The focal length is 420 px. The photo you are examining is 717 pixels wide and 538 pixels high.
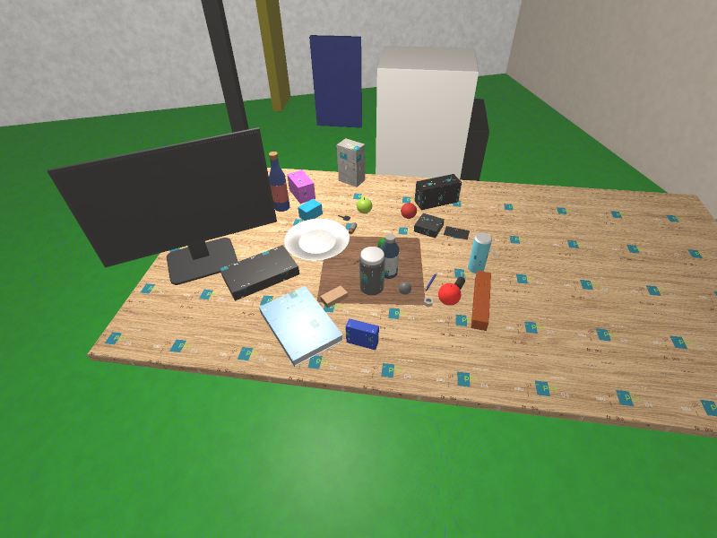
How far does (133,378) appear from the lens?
2070 mm

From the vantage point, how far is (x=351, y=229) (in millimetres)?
1516

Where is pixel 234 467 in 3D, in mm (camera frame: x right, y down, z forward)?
(-519, 830, 1758)

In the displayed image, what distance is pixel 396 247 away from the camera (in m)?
1.287

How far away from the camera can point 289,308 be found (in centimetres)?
123.5

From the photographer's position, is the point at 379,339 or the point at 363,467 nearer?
the point at 379,339

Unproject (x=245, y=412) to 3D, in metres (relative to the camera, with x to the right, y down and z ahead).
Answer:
(-0.522, 0.658, 1.935)

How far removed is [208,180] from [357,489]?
130.5cm

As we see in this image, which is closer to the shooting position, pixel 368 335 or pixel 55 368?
pixel 368 335

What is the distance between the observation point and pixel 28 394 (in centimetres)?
201.5

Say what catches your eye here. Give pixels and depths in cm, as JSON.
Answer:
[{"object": "can", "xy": [479, 252], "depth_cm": 129.9}, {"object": "box", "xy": [333, 296], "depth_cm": 127.6}, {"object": "plate", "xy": [316, 239], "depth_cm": 149.5}]

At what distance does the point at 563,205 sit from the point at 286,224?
106.6cm

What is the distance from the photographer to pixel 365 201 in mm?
1573

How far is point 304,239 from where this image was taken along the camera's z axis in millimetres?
1496

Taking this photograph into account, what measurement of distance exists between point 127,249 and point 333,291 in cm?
64.4

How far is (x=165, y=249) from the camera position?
134.0 cm

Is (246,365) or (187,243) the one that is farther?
(187,243)

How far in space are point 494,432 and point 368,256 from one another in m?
1.133
